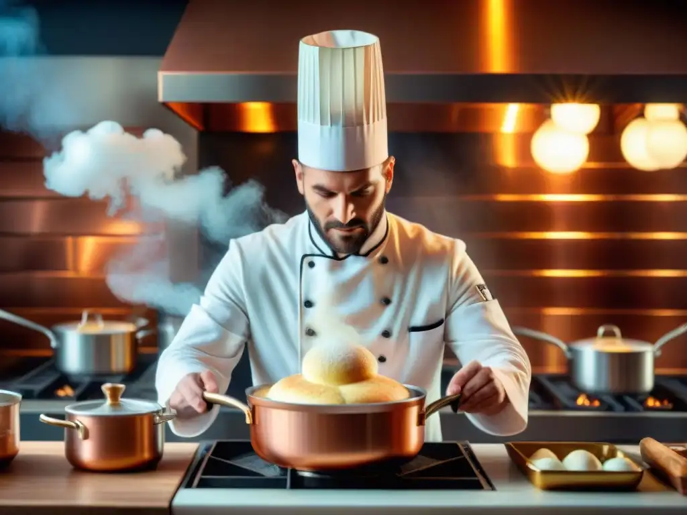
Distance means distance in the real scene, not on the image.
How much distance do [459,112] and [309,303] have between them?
4.15 ft

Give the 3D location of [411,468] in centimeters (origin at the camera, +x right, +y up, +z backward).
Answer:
(13, -41, -160)

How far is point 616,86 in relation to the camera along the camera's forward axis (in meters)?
2.66

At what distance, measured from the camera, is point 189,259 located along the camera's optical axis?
11.1 ft

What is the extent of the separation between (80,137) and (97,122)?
12cm

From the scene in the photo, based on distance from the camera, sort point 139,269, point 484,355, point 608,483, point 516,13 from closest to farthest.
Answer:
point 608,483 → point 484,355 → point 516,13 → point 139,269

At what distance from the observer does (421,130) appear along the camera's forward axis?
351 centimetres

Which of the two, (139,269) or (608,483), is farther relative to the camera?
(139,269)

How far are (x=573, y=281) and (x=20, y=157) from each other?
247 centimetres

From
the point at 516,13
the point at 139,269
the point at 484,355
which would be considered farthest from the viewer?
the point at 139,269

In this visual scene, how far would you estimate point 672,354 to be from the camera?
361 centimetres

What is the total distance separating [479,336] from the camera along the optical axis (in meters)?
2.25

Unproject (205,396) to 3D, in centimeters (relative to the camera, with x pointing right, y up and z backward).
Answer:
(-26, -27, -159)

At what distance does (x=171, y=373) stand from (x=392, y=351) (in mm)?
657

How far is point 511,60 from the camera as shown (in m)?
2.74

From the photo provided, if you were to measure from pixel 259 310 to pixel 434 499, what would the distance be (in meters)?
1.10

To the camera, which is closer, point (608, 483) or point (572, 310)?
point (608, 483)

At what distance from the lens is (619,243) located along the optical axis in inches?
141

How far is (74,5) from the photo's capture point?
11.2ft

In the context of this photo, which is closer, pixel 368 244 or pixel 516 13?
pixel 368 244

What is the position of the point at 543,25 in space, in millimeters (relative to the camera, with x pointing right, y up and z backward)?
(708, 822, -2936)

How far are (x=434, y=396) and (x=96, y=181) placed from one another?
188 cm

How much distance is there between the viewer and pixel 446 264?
2.39 meters
